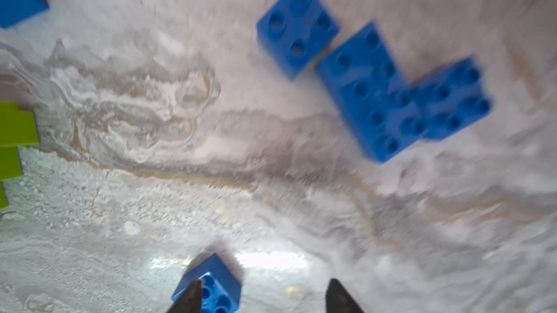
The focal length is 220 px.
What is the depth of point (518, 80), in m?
0.134
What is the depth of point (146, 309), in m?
0.163
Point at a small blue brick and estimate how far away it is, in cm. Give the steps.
Position in the image: (362, 77)
Opposite edges: (344, 44), (404, 148)
Span in pixels = sqrt((404 - 344)^2 + (148 - 44)^2) = 120 px
True span: about 6.1 cm
Depth = focal length * true span / span in pixels = 220 * 6.1 / 120 = 11.2 cm
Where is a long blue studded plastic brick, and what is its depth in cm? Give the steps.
Position in the image: (454, 102)
Opposite edges: (440, 68), (462, 128)
Span in pixels = sqrt((462 - 440)^2 + (128 - 68)^2) = 64 px
True span: about 3.2 cm
Depth = focal length * true span / span in pixels = 220 * 3.2 / 64 = 11.0 cm
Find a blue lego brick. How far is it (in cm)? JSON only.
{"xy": [297, 28], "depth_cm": 11.0}
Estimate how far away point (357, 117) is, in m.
0.118
